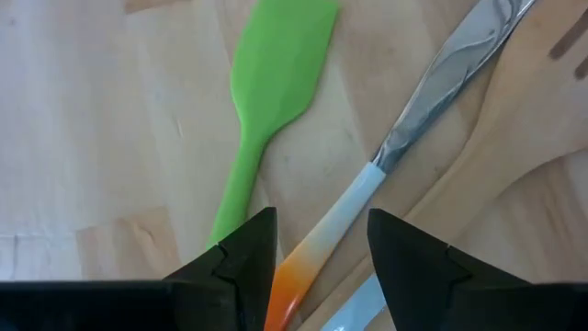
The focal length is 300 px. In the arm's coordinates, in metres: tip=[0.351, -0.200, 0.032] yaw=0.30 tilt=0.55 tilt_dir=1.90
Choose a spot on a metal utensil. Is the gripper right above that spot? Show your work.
Metal utensil: at (362, 188)
Where the gripper would land: (320, 221)
Offset right in the image ~ 0.018 m
Offset up in the image ~ 0.014 m
Image right, in the arm's axes = (cos(yaw), sin(yaw)) = (cos(0.30), sin(0.30)) = (0.955, 0.296)
Image up, in the arm's axes = (-sin(yaw), cos(yaw)) = (-0.296, 0.955)
Move = offset right * image right + offset up * image up = 0.018 * (0.955, 0.296) + 0.014 * (-0.296, 0.955) = (0.013, 0.019) m
Goal = tip + move = (0.351, -0.200) + (0.013, 0.019) = (0.364, -0.181) m
Length of the move = sqrt(0.013**2 + 0.019**2) = 0.023 m
Lined up (within 0.02 m)? 0.023 >= 0.02, so no
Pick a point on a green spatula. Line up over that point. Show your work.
Green spatula: at (266, 101)
Where the gripper would land: (320, 221)
Offset right in the image ~ -0.024 m
Offset up in the image ~ 0.052 m
Image right, in the arm's axes = (cos(yaw), sin(yaw)) = (cos(0.30), sin(0.30)) = (0.955, 0.296)
Image up, in the arm's axes = (-sin(yaw), cos(yaw)) = (-0.296, 0.955)
Move = offset right * image right + offset up * image up = -0.024 * (0.955, 0.296) + 0.052 * (-0.296, 0.955) = (-0.038, 0.043) m
Goal = tip + move = (0.351, -0.200) + (-0.038, 0.043) = (0.313, -0.157) m
Length of the move = sqrt((-0.038)**2 + 0.043**2) = 0.057 m
Lined up before the move (within 0.02 m)? 0.057 >= 0.02, so no
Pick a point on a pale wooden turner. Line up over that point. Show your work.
Pale wooden turner: at (514, 165)
Where the gripper would land: (320, 221)
Offset right in the image ~ 0.084 m
Offset up in the image ~ 0.023 m
Image right, in the arm's axes = (cos(yaw), sin(yaw)) = (cos(0.30), sin(0.30)) = (0.955, 0.296)
Image up, in the arm's axes = (-sin(yaw), cos(yaw)) = (-0.296, 0.955)
Move = offset right * image right + offset up * image up = 0.084 * (0.955, 0.296) + 0.023 * (-0.296, 0.955) = (0.073, 0.047) m
Goal = tip + move = (0.351, -0.200) + (0.073, 0.047) = (0.424, -0.153) m
Length of the move = sqrt(0.073**2 + 0.047**2) = 0.087 m
Lined up before the move (within 0.02 m)? 0.087 >= 0.02, so no
